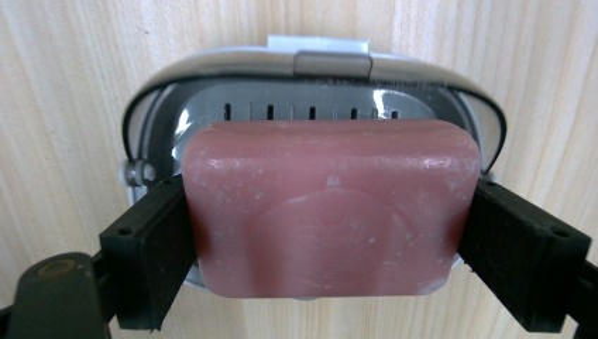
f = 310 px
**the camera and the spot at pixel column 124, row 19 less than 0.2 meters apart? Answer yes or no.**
yes

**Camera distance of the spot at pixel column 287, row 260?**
0.085 meters

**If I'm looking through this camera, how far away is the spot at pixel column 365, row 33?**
0.134 meters

